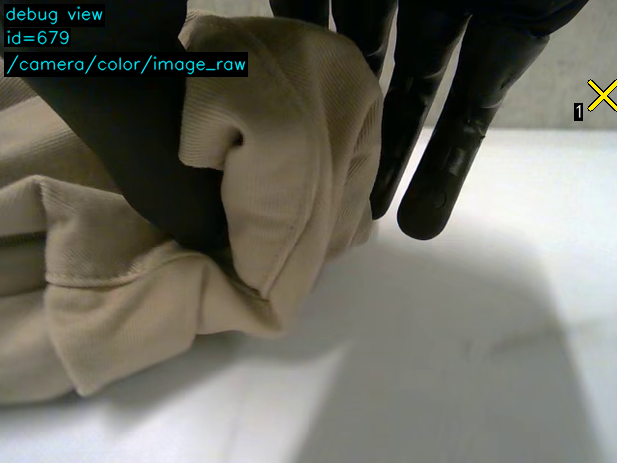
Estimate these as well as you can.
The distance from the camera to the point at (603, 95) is 48.6 cm.
